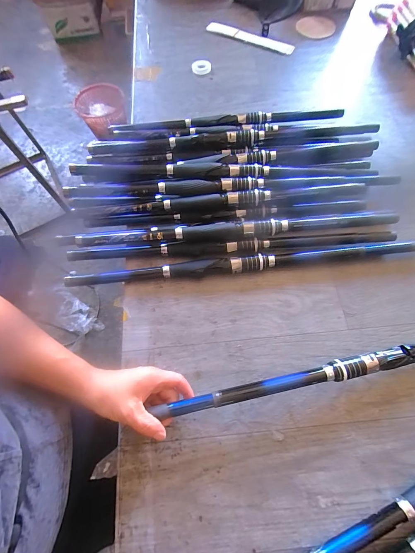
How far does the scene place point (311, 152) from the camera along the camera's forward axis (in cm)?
51.7

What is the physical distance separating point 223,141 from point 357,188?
0.268m

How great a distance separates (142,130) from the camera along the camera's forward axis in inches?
22.24

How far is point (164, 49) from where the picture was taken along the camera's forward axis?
705mm

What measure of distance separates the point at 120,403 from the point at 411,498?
37.0 centimetres

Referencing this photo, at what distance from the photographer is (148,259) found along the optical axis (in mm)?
468

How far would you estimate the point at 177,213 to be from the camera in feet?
1.571

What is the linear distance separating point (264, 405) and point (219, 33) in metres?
0.947

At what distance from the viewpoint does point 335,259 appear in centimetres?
44.7

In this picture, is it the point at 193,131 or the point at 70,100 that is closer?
the point at 193,131

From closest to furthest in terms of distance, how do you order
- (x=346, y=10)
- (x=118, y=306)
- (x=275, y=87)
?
(x=275, y=87), (x=346, y=10), (x=118, y=306)

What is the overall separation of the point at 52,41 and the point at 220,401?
2.746m

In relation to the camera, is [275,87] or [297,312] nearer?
[297,312]

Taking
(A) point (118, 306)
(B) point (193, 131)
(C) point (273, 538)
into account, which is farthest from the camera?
(A) point (118, 306)

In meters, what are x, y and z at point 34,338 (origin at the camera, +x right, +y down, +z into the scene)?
(-0.205, 0.074, 0.309)

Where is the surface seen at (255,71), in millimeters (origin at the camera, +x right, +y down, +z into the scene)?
(122, -517, 655)

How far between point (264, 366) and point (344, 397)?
4.67 inches

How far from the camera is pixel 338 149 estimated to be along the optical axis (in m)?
0.506

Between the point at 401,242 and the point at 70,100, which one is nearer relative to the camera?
the point at 401,242

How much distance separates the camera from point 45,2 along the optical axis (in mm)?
1761

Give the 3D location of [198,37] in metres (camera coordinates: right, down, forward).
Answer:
(-0.026, -0.661, 0.717)

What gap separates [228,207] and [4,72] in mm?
1236

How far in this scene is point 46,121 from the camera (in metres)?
1.691
